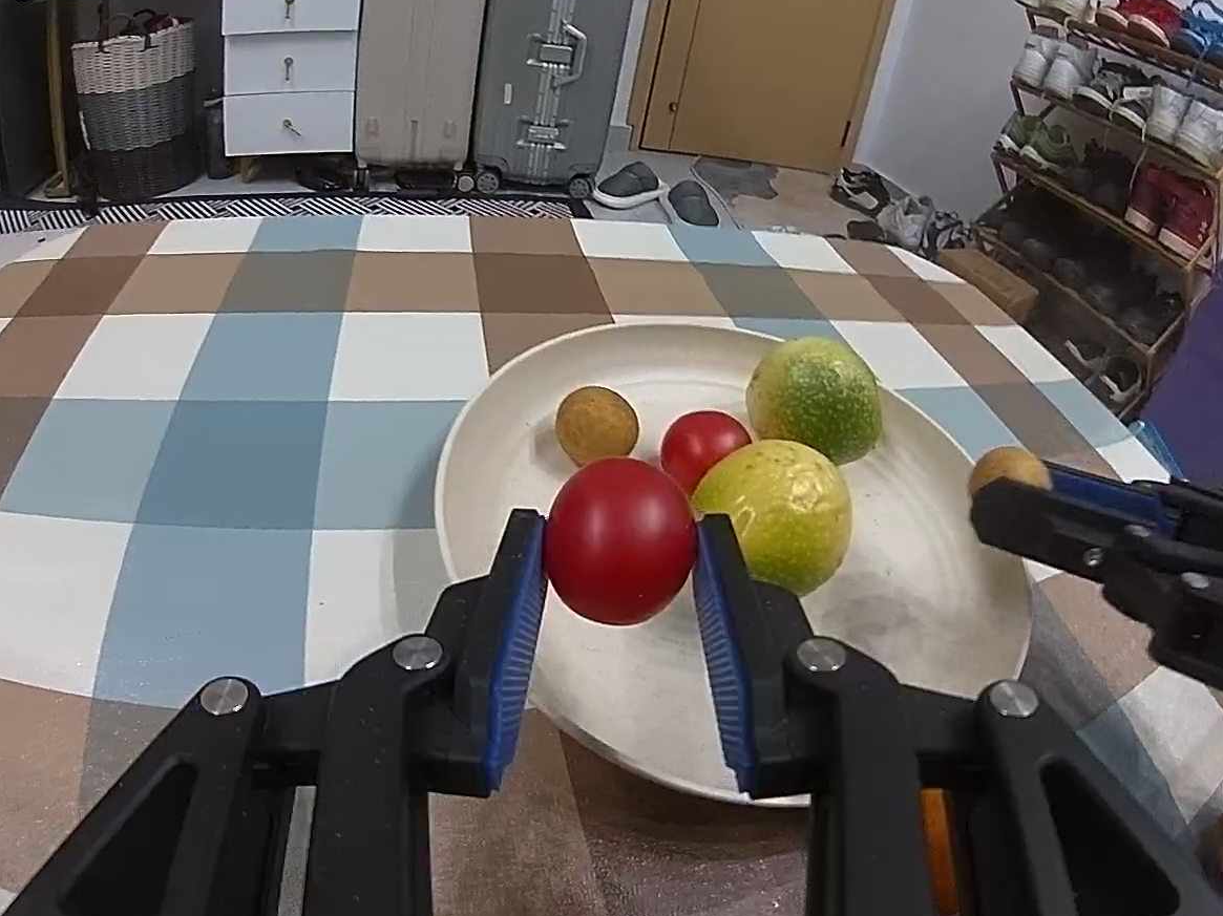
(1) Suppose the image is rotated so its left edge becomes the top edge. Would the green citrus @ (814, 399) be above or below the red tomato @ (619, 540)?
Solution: below
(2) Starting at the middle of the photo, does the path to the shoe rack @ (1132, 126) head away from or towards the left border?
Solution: away from
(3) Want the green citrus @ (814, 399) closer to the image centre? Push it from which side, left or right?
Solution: right
